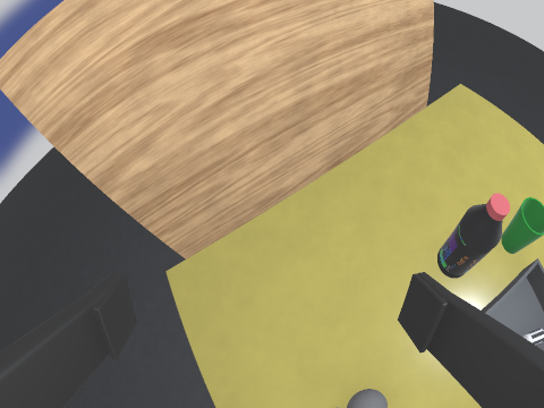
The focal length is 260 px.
Seen from the camera, the cup located at (x=520, y=229) lies at a depth of eleven inches.
Pixel (x=110, y=95) and the bottle located at (x=473, y=237) sit about twenty-two inches from each other.
The bottle located at (x=473, y=237) is at a depth of ten inches.
Along the camera's viewing axis, pixel (x=224, y=172) is twenty-two inches out.
The distance from the camera to pixel (x=136, y=66) is twelve inches.
